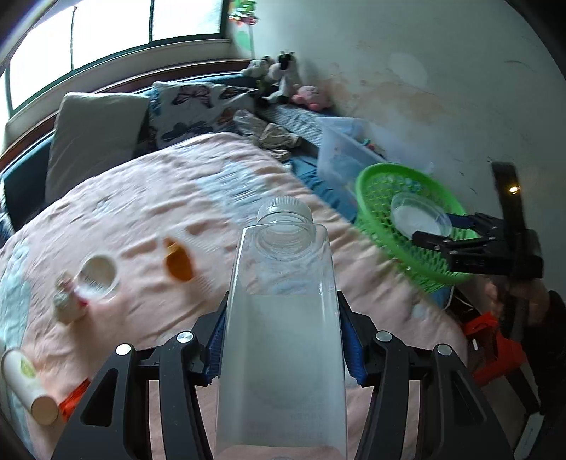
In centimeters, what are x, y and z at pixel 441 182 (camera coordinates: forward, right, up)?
(76.8, 71.8, 26.4)

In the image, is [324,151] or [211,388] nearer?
[211,388]

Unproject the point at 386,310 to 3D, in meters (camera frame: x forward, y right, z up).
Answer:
(0.228, 0.123, -0.082)

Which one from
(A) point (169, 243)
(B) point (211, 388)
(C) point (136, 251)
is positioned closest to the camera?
(B) point (211, 388)

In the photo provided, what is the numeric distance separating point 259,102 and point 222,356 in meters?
1.316

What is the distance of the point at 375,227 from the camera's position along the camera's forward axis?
0.886 ft

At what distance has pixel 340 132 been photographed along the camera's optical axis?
0.680 m

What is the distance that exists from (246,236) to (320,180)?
2.707 feet

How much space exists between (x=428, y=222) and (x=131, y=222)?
1.415ft

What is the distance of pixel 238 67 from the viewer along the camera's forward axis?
46.41 inches

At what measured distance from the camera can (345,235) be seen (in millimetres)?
292

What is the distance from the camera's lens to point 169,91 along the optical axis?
0.764 m

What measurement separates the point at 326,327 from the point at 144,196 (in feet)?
1.133

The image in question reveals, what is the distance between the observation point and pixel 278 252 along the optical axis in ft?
0.397

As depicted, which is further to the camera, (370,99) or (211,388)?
(370,99)

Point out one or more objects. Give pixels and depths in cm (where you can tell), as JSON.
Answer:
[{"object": "pink bedspread", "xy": [149, 198], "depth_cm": 30.2}, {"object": "orange packet", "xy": [73, 398]}, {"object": "clear storage bin", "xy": [345, 152]}, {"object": "basket", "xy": [375, 188], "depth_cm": 37.6}, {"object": "paper cup", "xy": [27, 386]}, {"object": "lid", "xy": [419, 216], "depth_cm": 26.2}]

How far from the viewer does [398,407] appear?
4.2 centimetres

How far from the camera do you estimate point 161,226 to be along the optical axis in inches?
10.55
